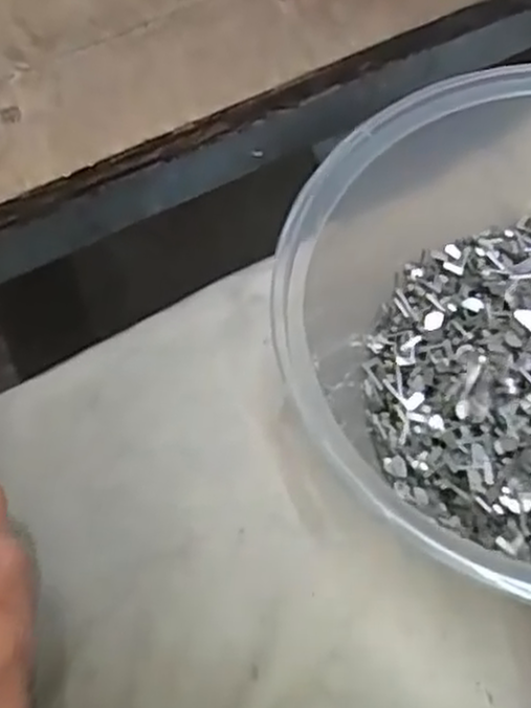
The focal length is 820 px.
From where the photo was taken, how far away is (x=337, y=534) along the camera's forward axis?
0.776 feet

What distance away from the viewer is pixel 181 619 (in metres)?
0.229

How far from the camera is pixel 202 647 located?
0.226 m

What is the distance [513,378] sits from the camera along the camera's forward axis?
220 millimetres

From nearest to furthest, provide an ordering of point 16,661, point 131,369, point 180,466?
point 16,661 → point 180,466 → point 131,369

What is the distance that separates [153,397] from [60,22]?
14.9cm

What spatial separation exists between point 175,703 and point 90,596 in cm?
3.7

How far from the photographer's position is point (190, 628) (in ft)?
0.748

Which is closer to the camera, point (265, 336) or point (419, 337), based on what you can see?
point (419, 337)

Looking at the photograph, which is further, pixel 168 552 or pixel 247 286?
pixel 247 286

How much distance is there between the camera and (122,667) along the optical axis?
0.741 ft

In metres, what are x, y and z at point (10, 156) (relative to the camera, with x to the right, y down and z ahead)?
(-0.084, -0.066, 0.278)

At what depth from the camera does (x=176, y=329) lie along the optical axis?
282 millimetres

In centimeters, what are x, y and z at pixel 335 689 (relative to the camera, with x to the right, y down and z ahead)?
(1.9, 8.6, 21.9)

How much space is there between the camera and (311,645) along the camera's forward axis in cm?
22.4

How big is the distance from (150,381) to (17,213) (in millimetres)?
71

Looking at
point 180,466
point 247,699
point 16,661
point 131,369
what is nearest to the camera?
point 16,661

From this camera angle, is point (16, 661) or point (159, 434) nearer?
point (16, 661)

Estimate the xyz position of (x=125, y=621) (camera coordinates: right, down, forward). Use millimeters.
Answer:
(-37, 71, 231)

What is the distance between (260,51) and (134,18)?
2.01 inches

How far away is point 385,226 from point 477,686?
0.156m

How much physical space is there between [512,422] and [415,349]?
3.5 centimetres

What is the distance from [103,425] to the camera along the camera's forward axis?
0.263 m
